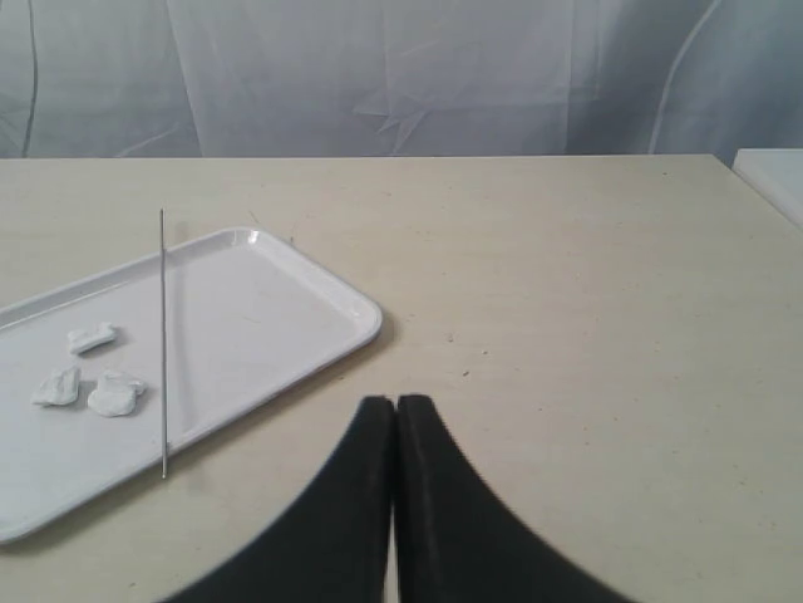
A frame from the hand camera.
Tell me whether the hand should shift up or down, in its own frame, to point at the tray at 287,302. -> Down
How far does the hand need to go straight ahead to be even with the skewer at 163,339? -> 0.271 metres
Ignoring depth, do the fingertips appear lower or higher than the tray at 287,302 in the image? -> Lower
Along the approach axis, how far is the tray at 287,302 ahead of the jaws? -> 0.312 metres
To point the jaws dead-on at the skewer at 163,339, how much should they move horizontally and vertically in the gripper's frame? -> Left by 0.153 metres; down by 0.111 metres
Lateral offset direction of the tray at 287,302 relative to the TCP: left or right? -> Left
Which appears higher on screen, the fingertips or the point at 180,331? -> The point at 180,331
